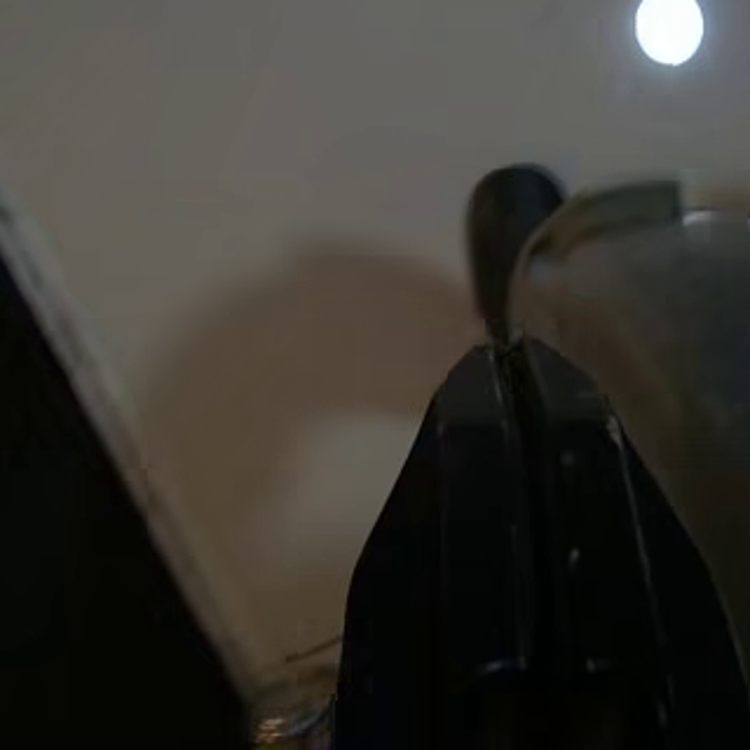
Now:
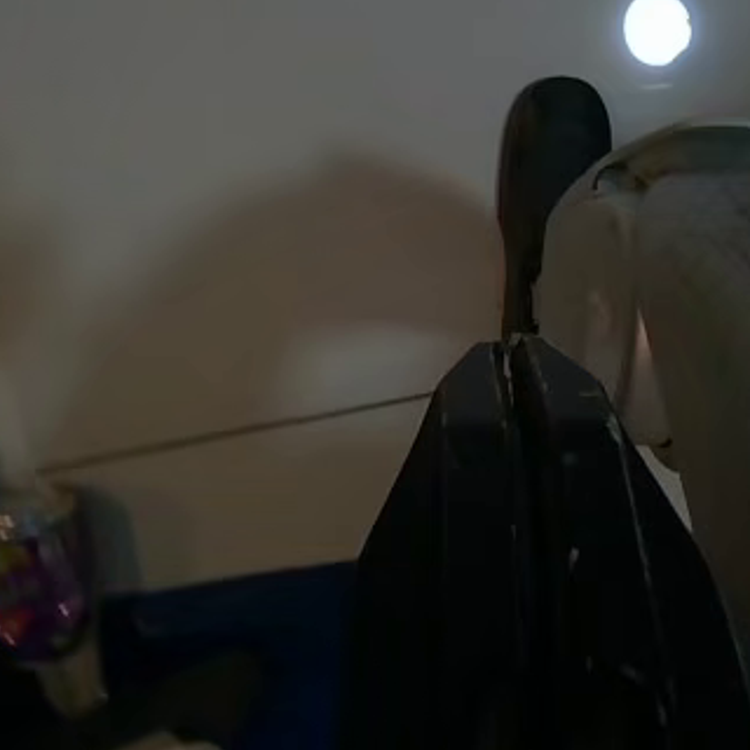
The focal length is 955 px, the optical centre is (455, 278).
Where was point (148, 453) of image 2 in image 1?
hidden
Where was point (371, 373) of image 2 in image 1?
hidden
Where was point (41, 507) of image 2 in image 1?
[302, 699]
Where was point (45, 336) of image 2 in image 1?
[256, 536]
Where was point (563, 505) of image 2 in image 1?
on the gripper
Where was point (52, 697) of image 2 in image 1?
out of view
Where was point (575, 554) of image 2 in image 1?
on the gripper
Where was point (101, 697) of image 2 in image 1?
out of view
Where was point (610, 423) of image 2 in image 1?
on the gripper
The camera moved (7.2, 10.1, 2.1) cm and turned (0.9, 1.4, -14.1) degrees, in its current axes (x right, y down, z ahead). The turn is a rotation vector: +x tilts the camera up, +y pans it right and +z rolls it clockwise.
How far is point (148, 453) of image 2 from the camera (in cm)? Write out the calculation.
Same point in image 1: hidden, so can't triangulate
Depth ≈ 59.8 cm
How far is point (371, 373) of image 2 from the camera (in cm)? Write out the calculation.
Same point in image 1: hidden, so can't triangulate
Depth ≈ 61.9 cm
